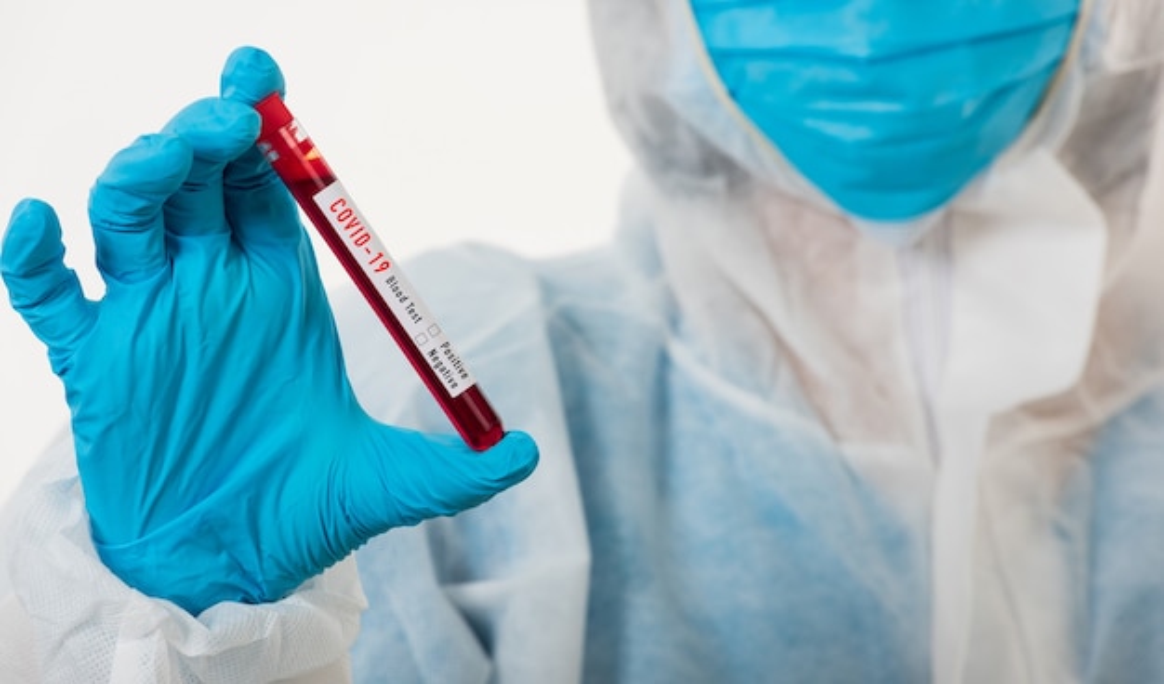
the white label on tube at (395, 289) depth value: 48 cm
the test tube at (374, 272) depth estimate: 48 cm
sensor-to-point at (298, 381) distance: 51 cm
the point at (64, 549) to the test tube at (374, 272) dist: 10 cm
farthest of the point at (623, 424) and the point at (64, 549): The point at (623, 424)
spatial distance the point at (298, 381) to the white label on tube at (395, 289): 4 cm
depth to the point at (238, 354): 50 cm
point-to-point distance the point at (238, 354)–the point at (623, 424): 19 cm
